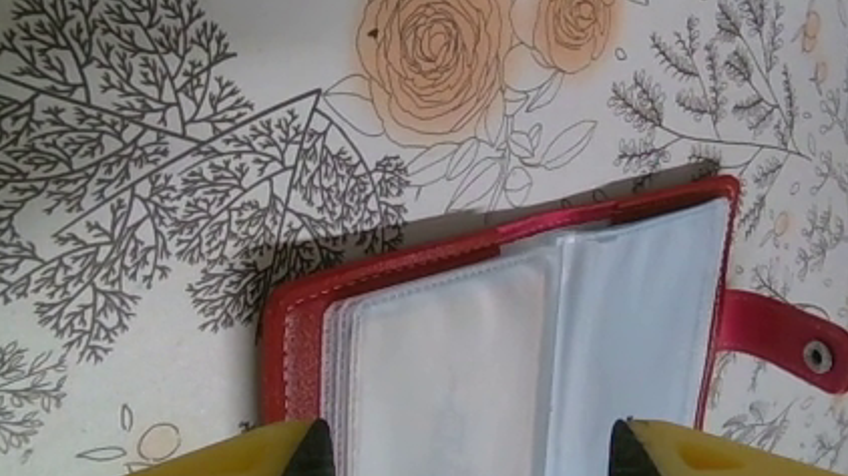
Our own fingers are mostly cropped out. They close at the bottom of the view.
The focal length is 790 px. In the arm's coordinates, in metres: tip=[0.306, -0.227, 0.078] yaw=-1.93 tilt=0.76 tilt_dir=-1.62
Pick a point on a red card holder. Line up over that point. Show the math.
Red card holder: pixel (764, 328)
Spot straight below the gripper: (231, 303)
Offset right in the picture ≈ 0.166 m
Offset up in the picture ≈ -0.053 m
Picture right, in the arm's axes = (cos(yaw), sin(yaw)) = (cos(-1.93), sin(-1.93)) = (-0.352, -0.936)
Picture up, in the arm's axes = (-sin(yaw), cos(yaw)) = (0.936, -0.352)
Move = offset right × picture right + offset up × picture up = 0.166 × (-0.352, -0.936) + (-0.053) × (0.936, -0.352) = (-0.108, -0.137) m
Goal = tip + move = (0.306, -0.227) + (-0.108, -0.137) = (0.198, -0.364) m
Distance to move = √((-0.108)² + (-0.137)²) = 0.174 m
Lined up to begin with (within 0.02 m)? 0.174 ≥ 0.02, so no
